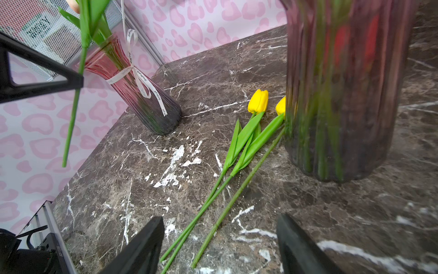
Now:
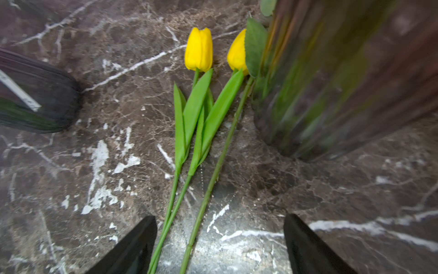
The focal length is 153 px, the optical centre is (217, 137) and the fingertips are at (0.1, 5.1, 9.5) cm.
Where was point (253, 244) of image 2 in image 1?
[266, 243]
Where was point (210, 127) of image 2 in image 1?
[253, 147]
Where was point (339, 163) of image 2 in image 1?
[358, 195]
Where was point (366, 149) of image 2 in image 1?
[387, 189]
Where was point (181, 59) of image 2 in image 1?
[246, 107]
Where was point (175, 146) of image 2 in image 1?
[226, 156]
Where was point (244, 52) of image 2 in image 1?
[286, 104]
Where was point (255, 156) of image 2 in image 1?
[283, 175]
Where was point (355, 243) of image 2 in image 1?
out of view
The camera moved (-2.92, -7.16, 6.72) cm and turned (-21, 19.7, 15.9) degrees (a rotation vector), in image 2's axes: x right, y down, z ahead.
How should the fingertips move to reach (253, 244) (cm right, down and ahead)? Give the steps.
In image 1: (266, 243)
Lens distortion: small
With the camera's turn undone = (266, 243) rotated by (21, -19.7, -15.9) degrees = (224, 164)
Disparity in y = 164 - 244 = -80 px
Pixels from centre = 164 - 137 = 27 px
Depth = (focal length * move down - pixels from centre * move ahead) / disparity = (153 * (-7.16) - 27 * 6.72) / (-80) = (-1095.48 - 181.44) / (-80) = -1276.92 / (-80) = 16.0 cm
Right of the camera ~ 3.7 cm
Down from the camera ~ 10.4 cm
Offset = (right, down, depth) - fingertips = (3.7, 10.4, 16.0) - (0.1, 5.1, 9.5) = (3.6, 5.3, 6.5) cm
Between the fingers? no
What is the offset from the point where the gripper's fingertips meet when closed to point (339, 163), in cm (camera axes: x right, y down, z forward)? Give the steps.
In image 1: (358, 195)
Lens distortion: small
With the camera's turn undone = (358, 195) rotated by (21, -19.7, -15.9) degrees = (281, 106)
Disparity in x = 281 - 339 = -58 px
Pixels from centre = 281 - 217 = 64 px
Depth = (focal length * move right - pixels from centre * move ahead) / disparity = (153 * (-2.92) - 64 * 6.72) / (-58) = (-446.76 - 430.08) / (-58) = -876.84 / (-58) = 15.1 cm
Right of the camera ~ 12.0 cm
Down from the camera ~ 2.4 cm
Offset = (right, down, depth) - fingertips = (12.0, 2.4, 15.1) - (0.1, 5.1, 9.5) = (11.9, -2.7, 5.6) cm
Between the fingers? no
